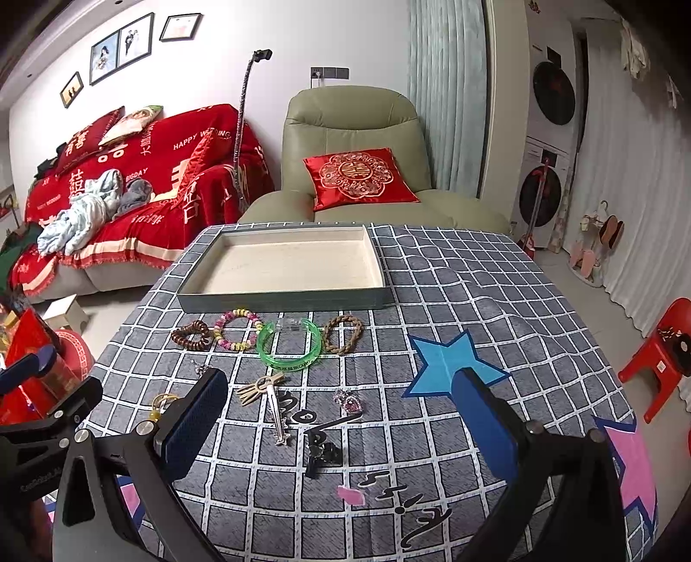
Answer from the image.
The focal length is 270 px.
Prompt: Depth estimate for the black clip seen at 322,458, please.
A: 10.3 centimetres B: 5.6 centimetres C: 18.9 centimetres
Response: C: 18.9 centimetres

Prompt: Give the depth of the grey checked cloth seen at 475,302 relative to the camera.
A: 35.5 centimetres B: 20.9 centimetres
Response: A: 35.5 centimetres

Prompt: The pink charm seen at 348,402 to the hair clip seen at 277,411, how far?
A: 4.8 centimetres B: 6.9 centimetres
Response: B: 6.9 centimetres

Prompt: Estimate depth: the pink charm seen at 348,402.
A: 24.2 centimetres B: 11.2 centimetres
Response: A: 24.2 centimetres

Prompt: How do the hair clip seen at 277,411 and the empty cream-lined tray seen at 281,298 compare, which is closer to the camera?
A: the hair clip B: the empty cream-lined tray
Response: A: the hair clip

